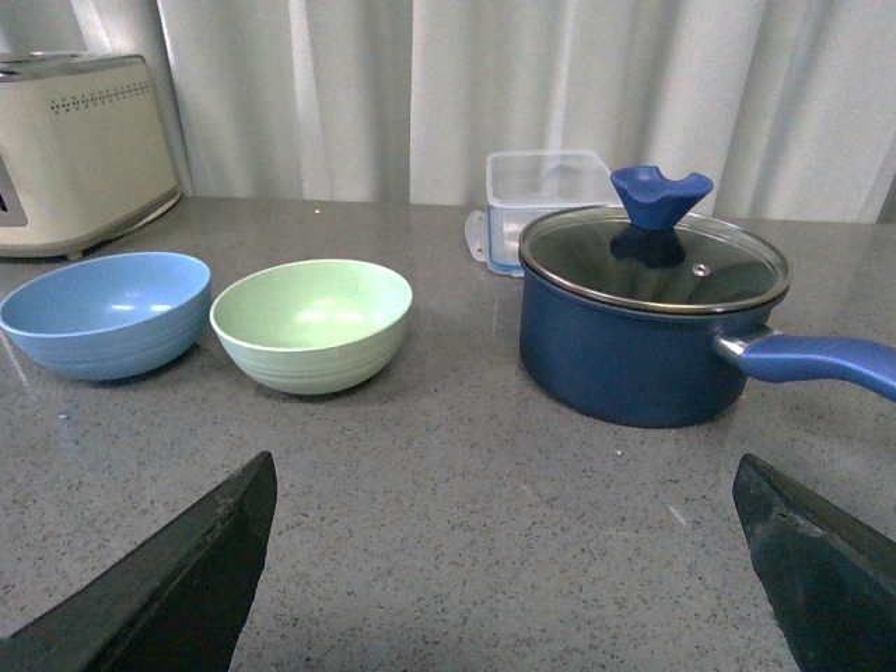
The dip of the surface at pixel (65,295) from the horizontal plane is 63°.
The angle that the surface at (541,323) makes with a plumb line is 4°.
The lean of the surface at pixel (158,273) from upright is 22°.
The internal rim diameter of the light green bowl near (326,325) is 12.6 cm.
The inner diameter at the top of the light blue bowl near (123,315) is 12.8 cm.
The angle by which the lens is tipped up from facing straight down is 60°.
